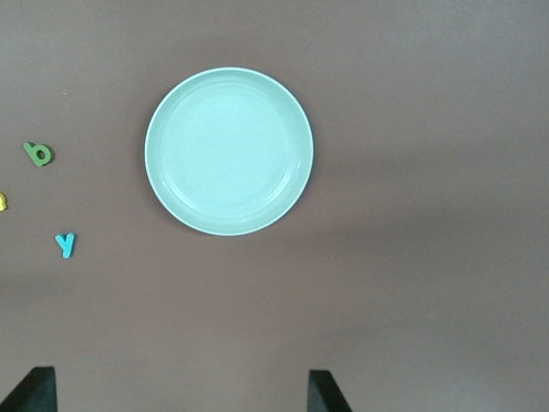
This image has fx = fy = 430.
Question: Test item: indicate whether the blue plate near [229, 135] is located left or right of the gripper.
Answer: Right

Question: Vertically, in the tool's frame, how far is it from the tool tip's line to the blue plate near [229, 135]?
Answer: Up: 12.4 centimeters

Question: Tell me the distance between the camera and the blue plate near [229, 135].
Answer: ~51.9 centimeters

